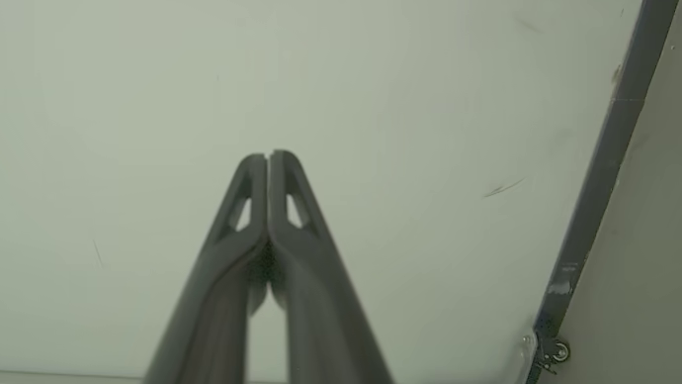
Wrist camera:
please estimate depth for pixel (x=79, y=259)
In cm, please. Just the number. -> 82.5
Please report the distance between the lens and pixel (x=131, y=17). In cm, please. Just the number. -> 63.5
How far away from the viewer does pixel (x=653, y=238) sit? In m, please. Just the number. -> 0.814
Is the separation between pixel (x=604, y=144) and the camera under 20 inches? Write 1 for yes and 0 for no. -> 0
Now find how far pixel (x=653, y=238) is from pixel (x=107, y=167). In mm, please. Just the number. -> 839
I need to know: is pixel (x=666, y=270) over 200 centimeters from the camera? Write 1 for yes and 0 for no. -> 0
